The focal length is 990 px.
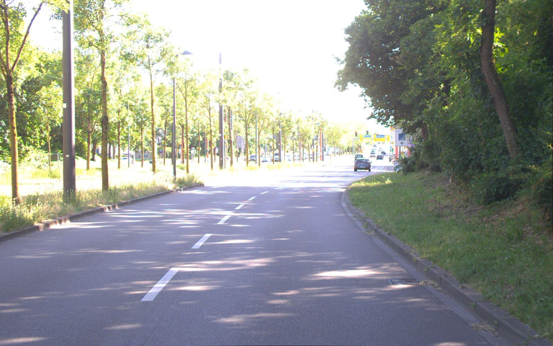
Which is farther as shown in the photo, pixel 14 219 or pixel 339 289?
pixel 14 219

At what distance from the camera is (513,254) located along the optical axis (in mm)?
12295

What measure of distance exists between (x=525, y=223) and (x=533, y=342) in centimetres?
764

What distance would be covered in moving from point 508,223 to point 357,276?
4.13 meters

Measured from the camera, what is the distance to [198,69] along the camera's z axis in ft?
168

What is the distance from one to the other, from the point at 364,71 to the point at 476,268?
1217 inches

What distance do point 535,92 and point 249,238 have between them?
6.80 metres

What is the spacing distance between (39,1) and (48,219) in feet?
16.4

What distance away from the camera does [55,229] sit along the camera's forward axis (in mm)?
19561

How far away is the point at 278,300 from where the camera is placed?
34.7ft

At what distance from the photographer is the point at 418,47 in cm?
3379

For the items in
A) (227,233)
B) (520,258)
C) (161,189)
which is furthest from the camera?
(161,189)

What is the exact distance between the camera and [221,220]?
922 inches

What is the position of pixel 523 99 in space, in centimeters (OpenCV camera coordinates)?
(480, -135, 1907)

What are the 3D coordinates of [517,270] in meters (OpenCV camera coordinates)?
(2.72, 1.13, 11.06)

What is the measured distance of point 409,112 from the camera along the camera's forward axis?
3954 centimetres

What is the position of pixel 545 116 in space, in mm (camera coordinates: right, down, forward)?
(5903, -1134, 21478)

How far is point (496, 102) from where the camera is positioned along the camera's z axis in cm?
1884

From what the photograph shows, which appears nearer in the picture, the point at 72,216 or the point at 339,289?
the point at 339,289

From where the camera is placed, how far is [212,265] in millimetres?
13750

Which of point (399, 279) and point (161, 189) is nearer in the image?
point (399, 279)

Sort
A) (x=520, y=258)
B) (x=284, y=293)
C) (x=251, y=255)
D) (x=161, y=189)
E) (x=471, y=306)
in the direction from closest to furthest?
(x=471, y=306) < (x=284, y=293) < (x=520, y=258) < (x=251, y=255) < (x=161, y=189)

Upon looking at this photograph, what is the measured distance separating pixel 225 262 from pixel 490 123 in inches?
321
